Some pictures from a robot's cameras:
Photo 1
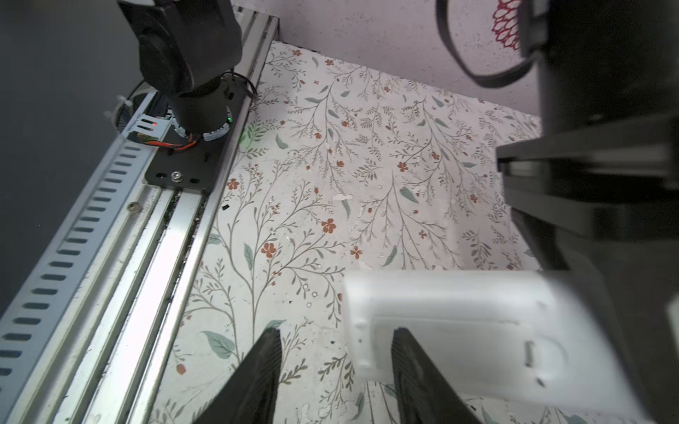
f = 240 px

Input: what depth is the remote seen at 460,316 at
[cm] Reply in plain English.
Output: The remote seen at 460,316 lies at roughly 9.2 centimeters from the camera.
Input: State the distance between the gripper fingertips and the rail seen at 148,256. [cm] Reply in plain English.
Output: Distance from the claw tips to the rail seen at 148,256 is estimated at 23.5 centimeters.
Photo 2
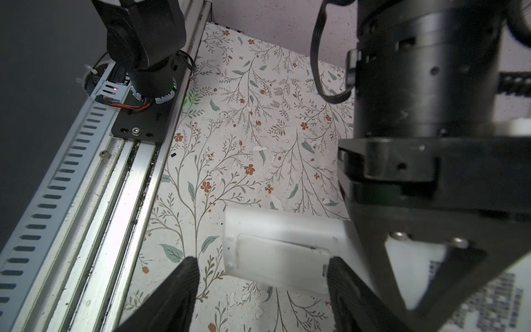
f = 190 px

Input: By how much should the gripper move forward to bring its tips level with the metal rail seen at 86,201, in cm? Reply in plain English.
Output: The metal rail seen at 86,201 lies ahead of the gripper tips, along the gripper axis, by 13.0 centimeters.
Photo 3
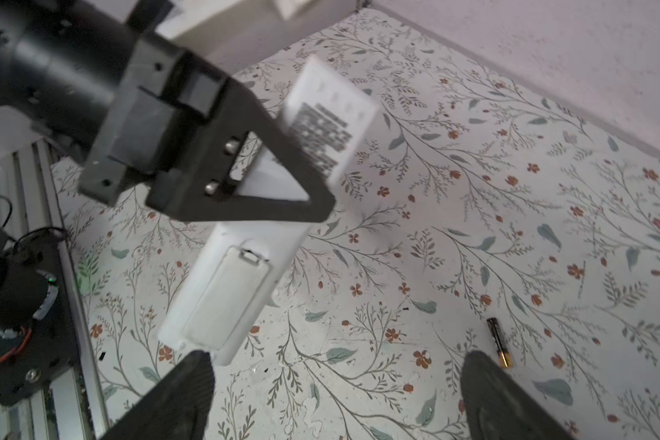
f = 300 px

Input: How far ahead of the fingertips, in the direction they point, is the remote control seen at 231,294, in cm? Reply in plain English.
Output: Looking down the gripper's axis, the fingertips are behind the remote control seen at 231,294 by 6.9 centimeters.
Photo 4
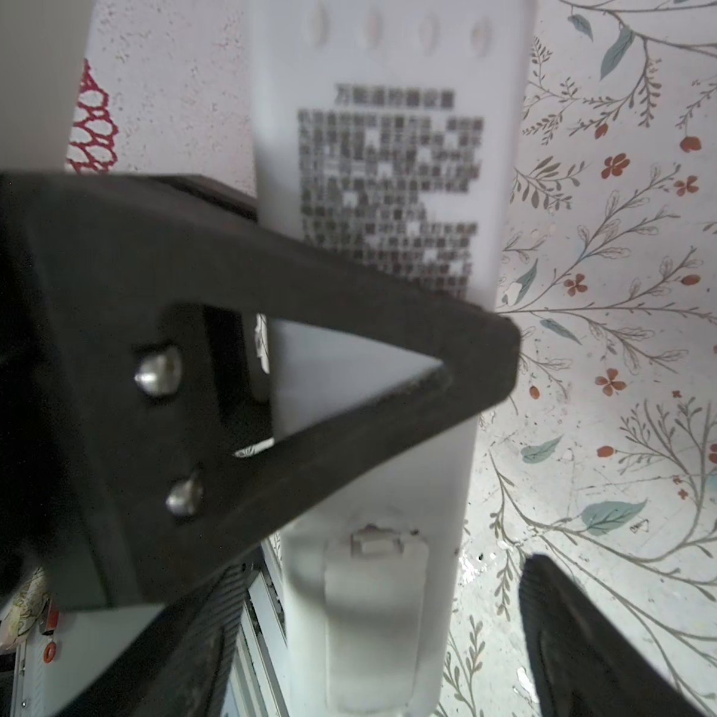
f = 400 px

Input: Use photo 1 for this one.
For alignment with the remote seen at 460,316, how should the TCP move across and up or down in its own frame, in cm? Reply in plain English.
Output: Along its own axes, the gripper should go toward the remote seen at 460,316 by 4.9 centimeters right and 1.0 centimeters up.
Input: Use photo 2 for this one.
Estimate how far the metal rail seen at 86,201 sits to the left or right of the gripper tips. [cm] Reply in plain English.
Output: Measured left/right from the fingertips, the metal rail seen at 86,201 sits 22.4 centimeters left.
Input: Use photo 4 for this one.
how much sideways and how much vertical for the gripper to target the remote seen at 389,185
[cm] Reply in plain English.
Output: Getting the TCP in line with the remote seen at 389,185 takes 0.2 centimeters right and 8.0 centimeters up.
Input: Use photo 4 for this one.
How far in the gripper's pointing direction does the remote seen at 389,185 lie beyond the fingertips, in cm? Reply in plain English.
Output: The remaining forward travel before the fingers are even with the remote seen at 389,185 is 1.3 centimeters.
